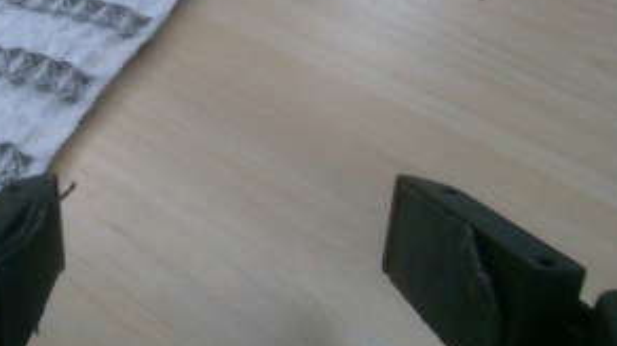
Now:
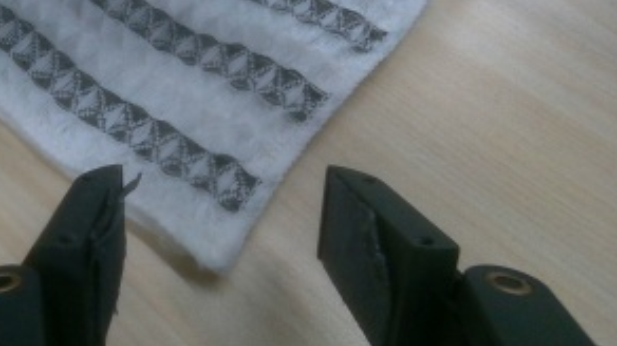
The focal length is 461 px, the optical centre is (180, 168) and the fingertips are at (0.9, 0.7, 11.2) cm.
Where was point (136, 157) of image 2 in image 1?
out of view
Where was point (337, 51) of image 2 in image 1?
[105, 40]
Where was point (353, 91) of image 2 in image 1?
[121, 71]
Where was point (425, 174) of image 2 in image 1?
[192, 130]
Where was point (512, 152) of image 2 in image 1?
[272, 103]
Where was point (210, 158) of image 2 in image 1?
out of view
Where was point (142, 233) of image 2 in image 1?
out of view
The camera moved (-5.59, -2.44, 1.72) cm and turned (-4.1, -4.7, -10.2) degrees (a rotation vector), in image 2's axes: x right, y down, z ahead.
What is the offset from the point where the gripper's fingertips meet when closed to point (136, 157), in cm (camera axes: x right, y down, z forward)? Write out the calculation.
Match in image 1: out of view, so can't triangulate
Estimated depth: about 14.1 cm
Right of the camera = (x - centre x) * depth / focal length = (136 - 180) * 14.1 / 461 = -1.3 cm
Down from the camera = (y - centre y) * depth / focal length = (157 - 168) * 14.1 / 461 = -0.3 cm
From the fingertips = (right, down, depth) - fingertips = (-1.3, -0.3, 14.1) - (0.9, 0.7, 11.2) = (-2.2, -1.0, 2.9) cm
Would closing now pinch that exact spot? no
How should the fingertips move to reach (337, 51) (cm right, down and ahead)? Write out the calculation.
Match in image 1: (105, 40)
Lens distortion: small
With the camera's turn undone = (105, 40) rotated by (4.1, 4.7, 10.2) degrees = (169, -3)
Parallax in x = 169 - 337 = -168 px
Pixels from centre = 169 - 180 = -11 px
Depth = (focal length * move right - pixels from centre * move ahead) / parallax = (461 * (-5.59) - (-11) * 1.72) / (-168) = (-2576.99 - (-18.92)) / (-168) = -2558.07 / (-168) = 15.2 cm
Right of the camera = (x - centre x) * depth / focal length = (337 - 180) * 15.2 / 461 = 5.2 cm
Down from the camera = (y - centre y) * depth / focal length = (51 - 168) * 15.2 / 461 = -3.9 cm
From the fingertips = (right, down, depth) - fingertips = (5.2, -3.9, 15.2) - (0.9, 0.7, 11.2) = (4.3, -4.6, 4.0) cm
Would closing now pinch that exact spot? no
